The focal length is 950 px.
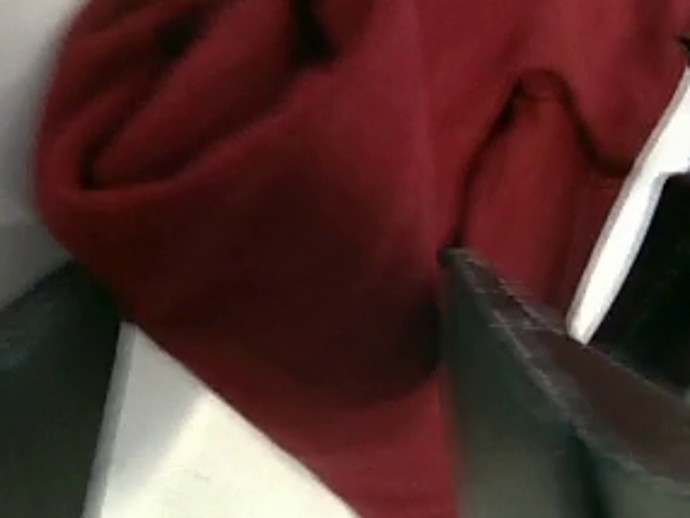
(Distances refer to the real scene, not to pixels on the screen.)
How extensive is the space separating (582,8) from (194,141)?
0.162 m

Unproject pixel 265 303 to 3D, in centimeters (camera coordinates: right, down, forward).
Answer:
(-1.2, 0.6, 14.0)

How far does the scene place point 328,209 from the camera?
0.440 ft

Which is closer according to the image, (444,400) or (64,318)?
(64,318)

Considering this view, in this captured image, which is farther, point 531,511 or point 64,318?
point 64,318

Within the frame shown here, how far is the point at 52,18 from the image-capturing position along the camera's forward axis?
0.128 m

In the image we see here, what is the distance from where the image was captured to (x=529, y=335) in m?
0.107

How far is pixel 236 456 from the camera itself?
20.1 cm

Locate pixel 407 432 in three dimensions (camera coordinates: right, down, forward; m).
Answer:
(0.011, 0.029, 0.167)

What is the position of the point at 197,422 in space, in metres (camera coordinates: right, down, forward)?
(-0.029, 0.031, 0.186)

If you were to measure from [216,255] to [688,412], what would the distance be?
68 mm

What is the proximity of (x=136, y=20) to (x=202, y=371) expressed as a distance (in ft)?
0.180

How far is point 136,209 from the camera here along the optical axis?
4.94 inches

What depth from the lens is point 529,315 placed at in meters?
0.114

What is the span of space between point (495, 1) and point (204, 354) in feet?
0.338

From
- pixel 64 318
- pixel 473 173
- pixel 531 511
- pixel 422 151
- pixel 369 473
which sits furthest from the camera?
pixel 473 173

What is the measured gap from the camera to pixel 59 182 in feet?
0.415

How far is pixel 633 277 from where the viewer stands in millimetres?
303

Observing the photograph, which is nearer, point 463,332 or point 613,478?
point 613,478

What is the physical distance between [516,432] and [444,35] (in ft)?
0.375

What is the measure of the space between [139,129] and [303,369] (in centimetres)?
4.6

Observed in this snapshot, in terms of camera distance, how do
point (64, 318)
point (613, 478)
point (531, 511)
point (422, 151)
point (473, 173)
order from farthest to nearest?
point (473, 173), point (422, 151), point (64, 318), point (531, 511), point (613, 478)

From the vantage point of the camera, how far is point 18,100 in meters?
0.128
